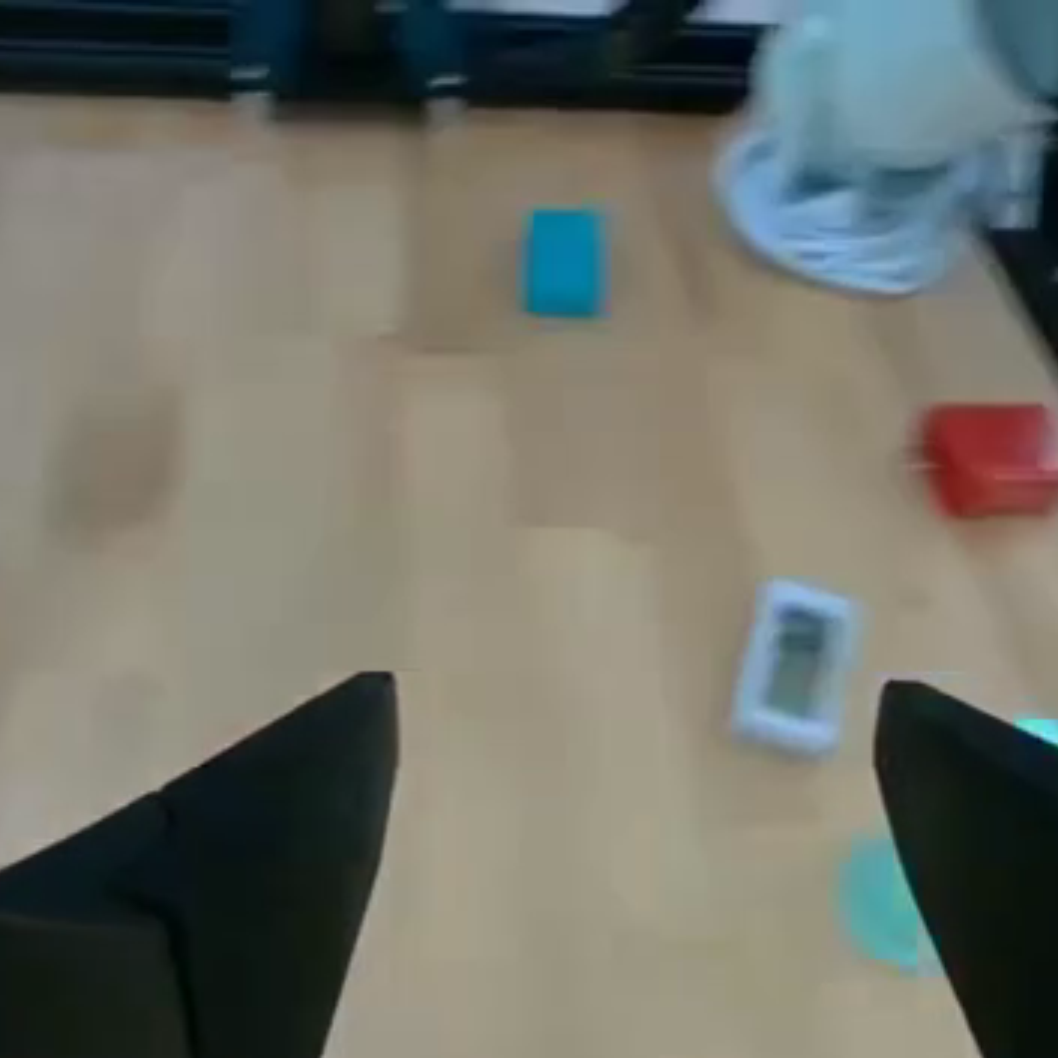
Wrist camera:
To place the white tag @ (795, 660) at the red block @ (993, 460), the robot would have to move it horizontally to the right in the image.
Vertical direction in the photo, the red block @ (993, 460) to the teal block @ (564, 256): up.
The red block @ (993, 460), when compared with the teal block @ (564, 256) in the photo, sits on the right.
The vertical direction in the picture that takes the white tag @ (795, 660) to the teal block @ (564, 256) is up.
